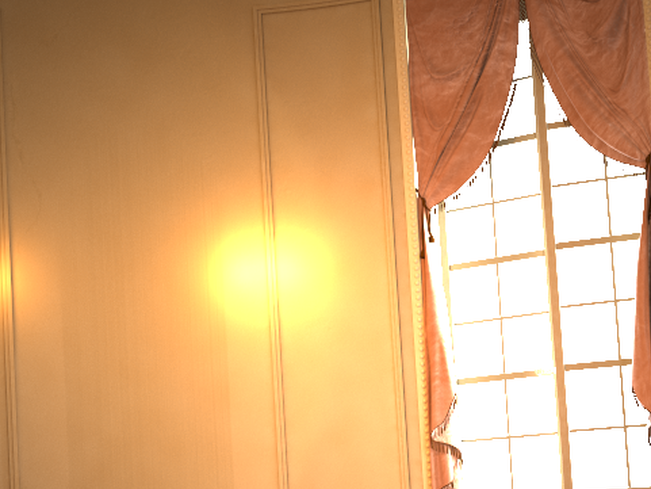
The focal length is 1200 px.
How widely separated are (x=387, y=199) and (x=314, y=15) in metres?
1.11

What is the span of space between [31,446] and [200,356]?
0.98 meters

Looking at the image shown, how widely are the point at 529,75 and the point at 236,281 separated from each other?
1.90 meters

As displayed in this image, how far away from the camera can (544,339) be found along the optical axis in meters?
6.16

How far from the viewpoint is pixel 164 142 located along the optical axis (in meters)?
6.71

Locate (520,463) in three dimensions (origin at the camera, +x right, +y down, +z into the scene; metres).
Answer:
(1.01, 1.13, 6.12)

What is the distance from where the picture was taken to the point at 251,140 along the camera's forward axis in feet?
21.9

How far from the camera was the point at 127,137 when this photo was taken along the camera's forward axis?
670cm

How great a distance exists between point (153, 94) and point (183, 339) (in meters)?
1.34

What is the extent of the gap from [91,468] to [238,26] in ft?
8.25

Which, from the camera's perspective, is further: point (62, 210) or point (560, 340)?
point (62, 210)

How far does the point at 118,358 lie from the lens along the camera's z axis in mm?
6442

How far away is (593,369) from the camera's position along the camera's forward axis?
5.90 m

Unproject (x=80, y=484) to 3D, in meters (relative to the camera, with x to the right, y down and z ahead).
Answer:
(-1.28, 1.25, 6.27)

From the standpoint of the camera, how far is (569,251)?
6.06 metres

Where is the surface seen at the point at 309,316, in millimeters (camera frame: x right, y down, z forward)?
(-87, 383, 6445)

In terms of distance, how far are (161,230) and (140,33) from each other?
1.09 metres

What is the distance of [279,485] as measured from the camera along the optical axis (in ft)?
20.6

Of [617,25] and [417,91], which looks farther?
[417,91]

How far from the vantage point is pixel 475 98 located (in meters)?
6.31

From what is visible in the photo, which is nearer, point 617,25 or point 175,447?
point 617,25
